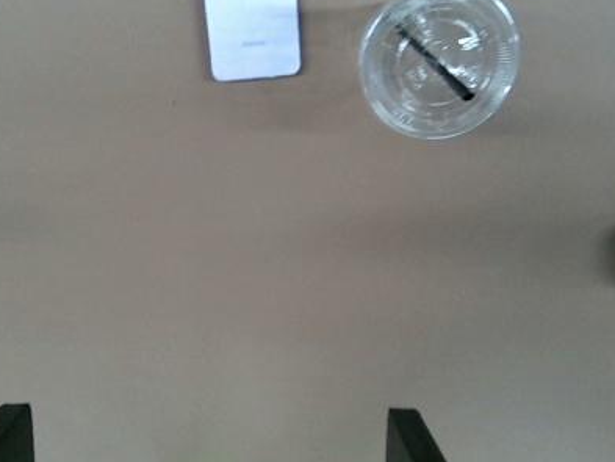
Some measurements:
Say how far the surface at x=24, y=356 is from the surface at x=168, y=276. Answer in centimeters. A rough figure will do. 18 centimeters
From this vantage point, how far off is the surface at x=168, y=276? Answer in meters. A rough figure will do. 0.58 meters
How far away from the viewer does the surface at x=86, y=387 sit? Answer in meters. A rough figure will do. 0.63 meters
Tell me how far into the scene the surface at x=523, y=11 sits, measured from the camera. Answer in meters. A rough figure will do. 0.51 meters
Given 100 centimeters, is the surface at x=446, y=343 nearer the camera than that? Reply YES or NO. YES
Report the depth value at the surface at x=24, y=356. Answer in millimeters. 610 millimeters
